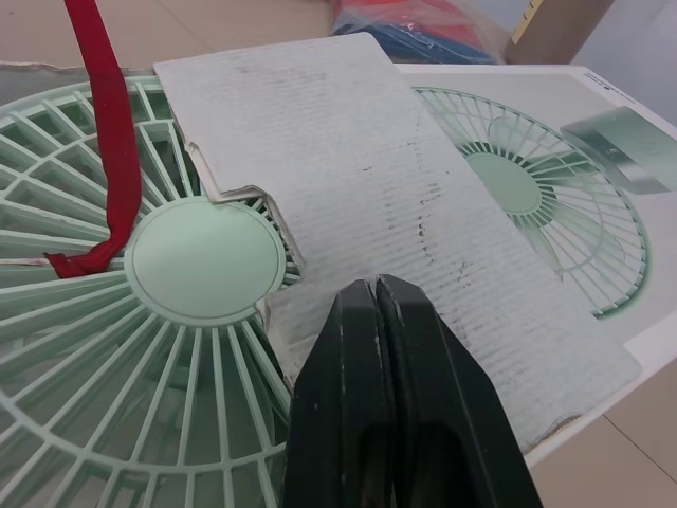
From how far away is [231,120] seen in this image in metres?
0.126

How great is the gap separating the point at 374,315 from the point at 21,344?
0.077 meters

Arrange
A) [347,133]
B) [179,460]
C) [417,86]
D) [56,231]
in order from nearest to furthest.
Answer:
1. [179,460]
2. [56,231]
3. [347,133]
4. [417,86]

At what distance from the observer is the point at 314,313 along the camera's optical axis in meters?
0.102

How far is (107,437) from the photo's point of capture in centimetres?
8.2

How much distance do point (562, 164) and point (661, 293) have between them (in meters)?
0.059

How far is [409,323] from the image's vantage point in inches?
2.85

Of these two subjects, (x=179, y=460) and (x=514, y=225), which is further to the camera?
(x=514, y=225)

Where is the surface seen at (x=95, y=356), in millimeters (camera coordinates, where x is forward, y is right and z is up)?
(90, -54, -22)

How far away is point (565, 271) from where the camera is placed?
0.124 meters

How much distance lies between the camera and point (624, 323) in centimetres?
11.7

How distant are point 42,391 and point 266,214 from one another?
6.5 centimetres

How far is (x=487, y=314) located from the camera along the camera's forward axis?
10.9 centimetres

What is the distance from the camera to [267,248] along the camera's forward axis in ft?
0.363

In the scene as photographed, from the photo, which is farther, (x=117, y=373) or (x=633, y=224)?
(x=633, y=224)

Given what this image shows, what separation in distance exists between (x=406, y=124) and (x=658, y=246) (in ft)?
0.318

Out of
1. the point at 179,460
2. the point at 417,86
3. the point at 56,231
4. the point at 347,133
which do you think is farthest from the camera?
the point at 417,86

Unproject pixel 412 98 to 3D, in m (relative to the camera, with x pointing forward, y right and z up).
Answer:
(0.152, 0.027, 0.058)

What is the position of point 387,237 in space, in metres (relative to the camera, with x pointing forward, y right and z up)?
(0.118, 0.014, 0.005)

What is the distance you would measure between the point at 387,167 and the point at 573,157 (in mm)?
88

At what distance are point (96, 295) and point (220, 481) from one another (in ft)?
0.163

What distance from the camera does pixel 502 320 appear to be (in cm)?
10.8

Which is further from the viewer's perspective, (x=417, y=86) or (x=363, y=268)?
(x=417, y=86)
